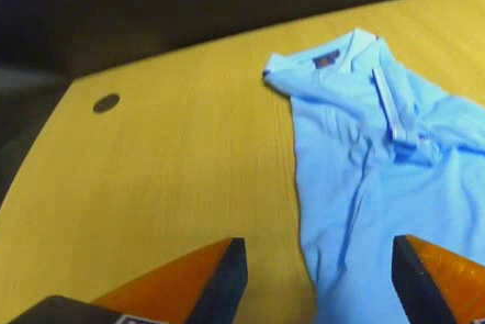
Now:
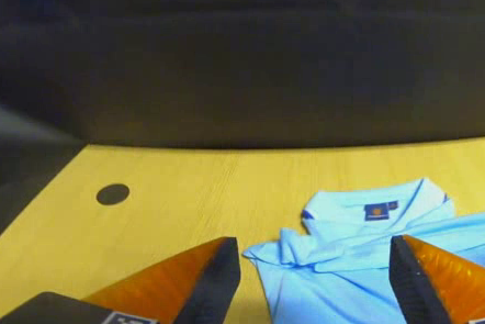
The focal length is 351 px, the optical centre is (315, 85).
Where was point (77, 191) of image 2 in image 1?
[73, 117]
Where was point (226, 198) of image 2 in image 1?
[200, 83]
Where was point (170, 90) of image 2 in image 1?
out of view
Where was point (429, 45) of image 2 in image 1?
out of view
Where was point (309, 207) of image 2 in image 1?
[269, 67]
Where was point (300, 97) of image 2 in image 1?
out of view
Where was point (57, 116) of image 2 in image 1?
[45, 58]
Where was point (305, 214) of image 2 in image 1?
[266, 72]
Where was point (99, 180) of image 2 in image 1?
[92, 98]
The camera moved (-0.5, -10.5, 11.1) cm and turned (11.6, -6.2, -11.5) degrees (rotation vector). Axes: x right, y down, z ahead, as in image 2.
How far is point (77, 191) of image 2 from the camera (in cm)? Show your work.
In image 1: (73, 117)
Lens distortion: too large to triangulate
Estimated depth ~ 42.2 cm
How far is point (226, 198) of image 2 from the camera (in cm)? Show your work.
In image 1: (200, 83)
Lens distortion: too large to triangulate
Estimated depth ~ 43.1 cm
